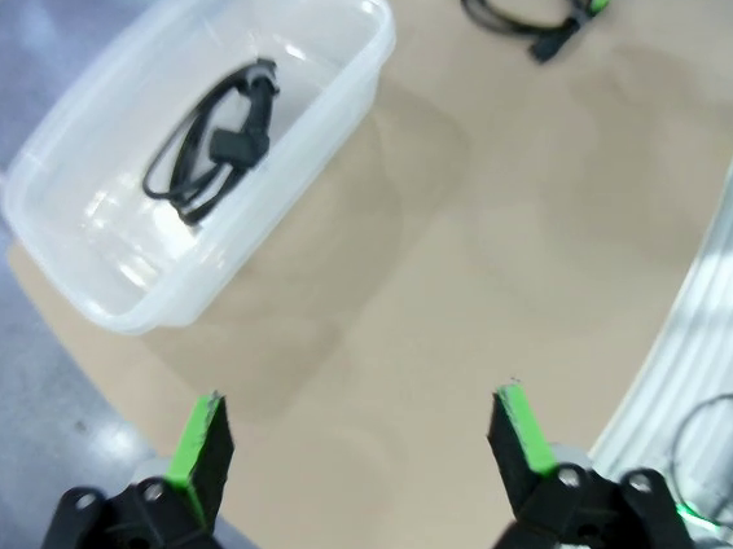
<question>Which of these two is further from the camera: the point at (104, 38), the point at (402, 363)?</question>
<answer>The point at (104, 38) is deeper.</answer>
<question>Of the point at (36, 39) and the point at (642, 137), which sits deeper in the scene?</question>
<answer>The point at (36, 39) is farther.</answer>
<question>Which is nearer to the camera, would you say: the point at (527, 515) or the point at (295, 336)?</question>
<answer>That's the point at (527, 515).</answer>
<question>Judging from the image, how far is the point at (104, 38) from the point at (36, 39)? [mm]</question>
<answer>I'd say 510 mm.</answer>
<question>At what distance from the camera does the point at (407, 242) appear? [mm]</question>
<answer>Looks like 406 mm.</answer>
